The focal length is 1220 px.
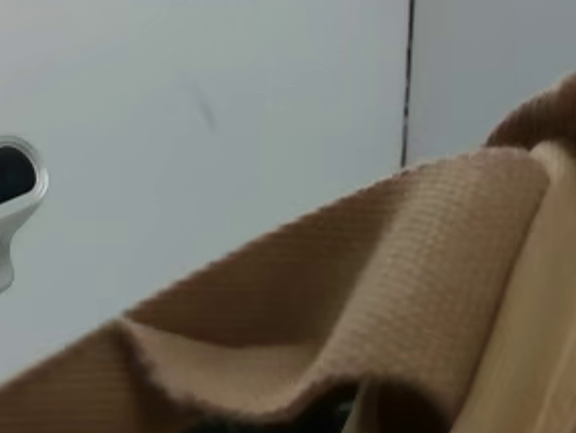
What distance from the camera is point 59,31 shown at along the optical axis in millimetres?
850

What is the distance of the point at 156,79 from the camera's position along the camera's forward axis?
0.880 metres

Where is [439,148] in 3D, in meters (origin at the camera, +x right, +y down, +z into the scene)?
(0.118, -0.053, 0.952)

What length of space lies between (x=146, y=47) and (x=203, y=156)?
89mm

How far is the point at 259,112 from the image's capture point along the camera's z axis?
0.913m

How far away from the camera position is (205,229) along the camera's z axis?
0.898 meters

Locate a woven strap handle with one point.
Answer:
(221, 395)

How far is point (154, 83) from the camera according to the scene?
2.884 ft

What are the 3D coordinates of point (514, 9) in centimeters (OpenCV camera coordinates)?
(16.4, -15.0, 89.6)

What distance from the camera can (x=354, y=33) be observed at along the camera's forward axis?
94.4cm

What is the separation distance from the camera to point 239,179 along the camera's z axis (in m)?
0.908

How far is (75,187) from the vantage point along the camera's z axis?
2.810 ft
